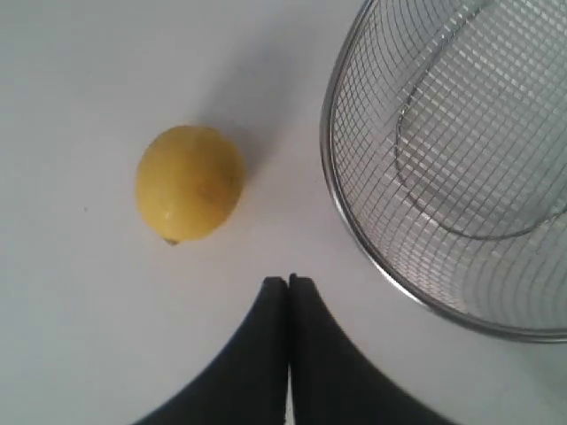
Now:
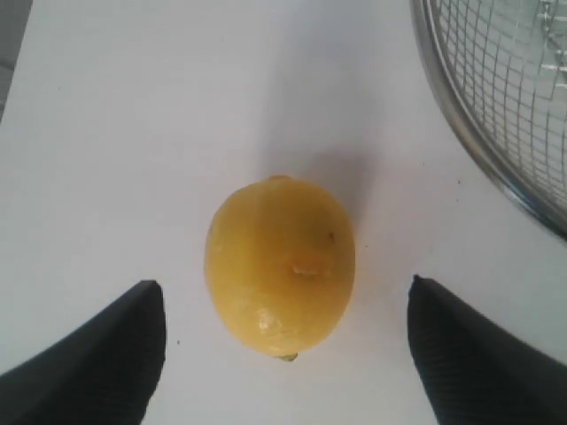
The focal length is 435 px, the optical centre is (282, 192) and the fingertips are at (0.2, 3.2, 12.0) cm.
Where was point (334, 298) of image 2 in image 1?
[217, 215]
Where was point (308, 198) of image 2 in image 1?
[226, 150]
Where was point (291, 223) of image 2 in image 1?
[210, 160]
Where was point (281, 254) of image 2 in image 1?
[198, 177]
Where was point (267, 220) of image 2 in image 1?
[197, 153]
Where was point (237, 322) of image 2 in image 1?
[151, 206]
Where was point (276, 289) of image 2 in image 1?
[186, 195]
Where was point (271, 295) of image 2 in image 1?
[182, 198]
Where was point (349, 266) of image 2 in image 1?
[234, 199]
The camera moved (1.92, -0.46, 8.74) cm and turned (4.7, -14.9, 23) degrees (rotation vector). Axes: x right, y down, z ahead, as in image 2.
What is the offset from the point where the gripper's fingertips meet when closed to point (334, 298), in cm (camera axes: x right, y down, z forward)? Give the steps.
In image 1: (217, 215)
Lens distortion: small
With the camera's turn undone = (217, 215) rotated by (-4.7, 14.9, -23) degrees = (349, 251)
Shift in y = 251 − 298 = -47 px
Pixels from centre = 251 − 192 = 59 px
Depth = (focal length × move down − pixels from centre × move ahead) / shift = (435 × (-0.46) − 59 × 8.74) / (-47) = (-200.1 − 515.66) / (-47) = -715.76 / (-47) = 15.2 cm
Right of the camera = (x − centre x) × depth / focal length = (334 − 282) × 15.2 / 435 = 1.8 cm
Down from the camera = (y − centre y) × depth / focal length = (298 − 192) × 15.2 / 435 = 3.7 cm
From the fingertips = (right, down, depth) − fingertips = (1.8, 3.7, 15.2) − (0.2, 3.2, 12.0) = (1.6, 0.5, 3.2) cm
Between the fingers? no
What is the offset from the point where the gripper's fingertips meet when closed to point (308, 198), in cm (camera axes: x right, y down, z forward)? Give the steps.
In image 1: (226, 150)
Lens distortion: small
With the camera's turn undone = (226, 150) rotated by (-4.7, 14.9, -23) degrees = (332, 188)
Shift in x = 332 − 308 = 24 px
Pixels from centre = 332 − 282 = 50 px
Depth = (focal length × move right − pixels from centre × move ahead) / shift = (435 × 1.92 − 50 × 8.74) / 24 = (835.2 − 437) / 24 = 398.2 / 24 = 16.6 cm
Right of the camera = (x − centre x) × depth / focal length = (308 − 282) × 16.6 / 435 = 1.0 cm
Down from the camera = (y − centre y) × depth / focal length = (198 − 192) × 16.6 / 435 = 0.2 cm
From the fingertips = (right, down, depth) − fingertips = (1.0, 0.2, 16.6) − (0.2, 3.2, 12.0) = (0.8, -3.0, 4.6) cm
Between the fingers? no
